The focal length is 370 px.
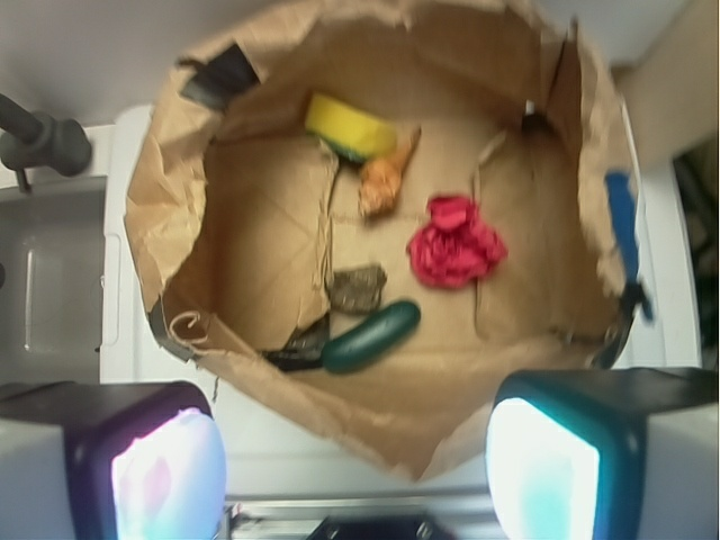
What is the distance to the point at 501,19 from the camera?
7.04 inches

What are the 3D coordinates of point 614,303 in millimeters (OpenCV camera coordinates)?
(107, 11, 140)

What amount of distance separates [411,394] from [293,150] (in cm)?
18.8

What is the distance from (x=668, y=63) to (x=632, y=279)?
0.646 ft

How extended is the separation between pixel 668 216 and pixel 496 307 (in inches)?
6.28

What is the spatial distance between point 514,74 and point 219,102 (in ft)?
0.543

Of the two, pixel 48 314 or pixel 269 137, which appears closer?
pixel 269 137

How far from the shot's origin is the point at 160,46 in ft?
0.786

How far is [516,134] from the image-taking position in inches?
10.54

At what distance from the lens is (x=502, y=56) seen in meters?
0.201

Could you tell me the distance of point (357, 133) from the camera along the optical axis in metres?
0.242

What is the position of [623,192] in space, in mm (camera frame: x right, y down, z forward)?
(127, -37, 159)

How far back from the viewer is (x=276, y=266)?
0.862 ft

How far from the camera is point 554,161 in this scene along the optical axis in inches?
10.07

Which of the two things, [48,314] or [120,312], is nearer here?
[120,312]

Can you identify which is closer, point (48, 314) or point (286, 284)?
point (286, 284)

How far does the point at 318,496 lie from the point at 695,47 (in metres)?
0.381

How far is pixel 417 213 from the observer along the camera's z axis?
0.866 ft

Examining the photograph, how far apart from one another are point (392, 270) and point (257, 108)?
150 mm

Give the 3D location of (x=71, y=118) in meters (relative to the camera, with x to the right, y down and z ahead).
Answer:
(-0.231, -0.134, 0.298)

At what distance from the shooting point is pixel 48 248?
363mm
